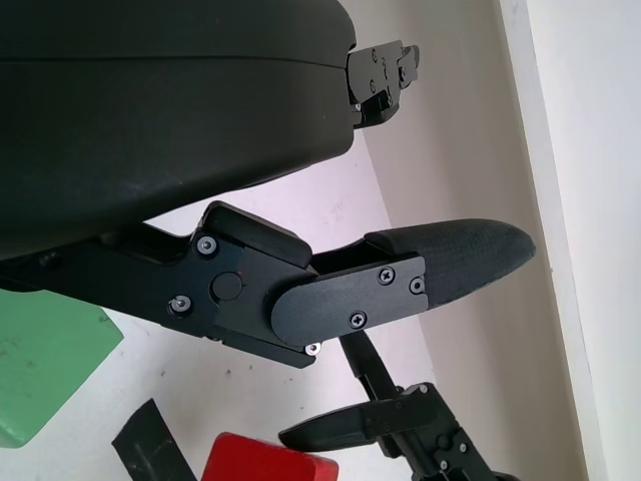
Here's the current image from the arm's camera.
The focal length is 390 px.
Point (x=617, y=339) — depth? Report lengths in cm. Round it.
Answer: 64 centimetres
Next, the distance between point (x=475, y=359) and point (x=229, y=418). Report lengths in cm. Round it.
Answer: 58 centimetres
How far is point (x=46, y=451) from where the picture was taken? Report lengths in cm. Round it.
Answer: 16 centimetres
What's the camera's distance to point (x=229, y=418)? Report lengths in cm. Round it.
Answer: 27 centimetres
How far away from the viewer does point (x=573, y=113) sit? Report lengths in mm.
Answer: 532 millimetres
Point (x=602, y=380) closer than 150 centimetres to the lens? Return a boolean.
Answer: true
